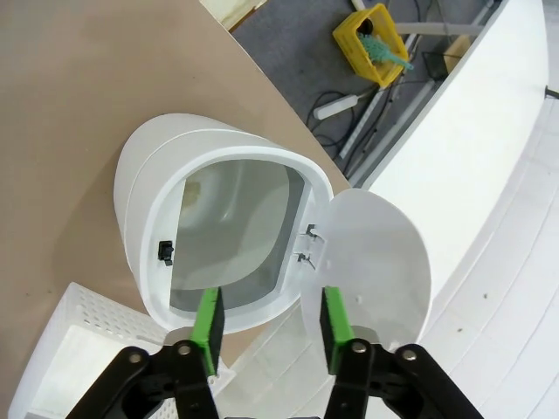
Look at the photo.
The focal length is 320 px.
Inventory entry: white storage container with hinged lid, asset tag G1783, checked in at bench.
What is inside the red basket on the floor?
The basket is yellow, not red; it holds something teal.
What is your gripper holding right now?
Your gripper isn't holding anything; there is nothing between its green-tipped fingers.
Report the depth value at the point at (x=227, y=112). I need it in inches.
11.4 inches
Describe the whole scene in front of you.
You are looking down at a white rounded container with its lid swung open, sitting on a brown surface. A white perforated basket is partly visible at the lower left, and a white curved surface and white panelling are on the right. Beyond the edge, a grey floor holds a yellow basket, cables and other items.
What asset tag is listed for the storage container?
The listed asset tag is G1783.
the point at (x=555, y=208) vs the open bin at (x=223, y=236), which is further away
the point at (x=555, y=208)
What distance is the point at (x=355, y=42) from the camera at (inches)?
48.7 inches
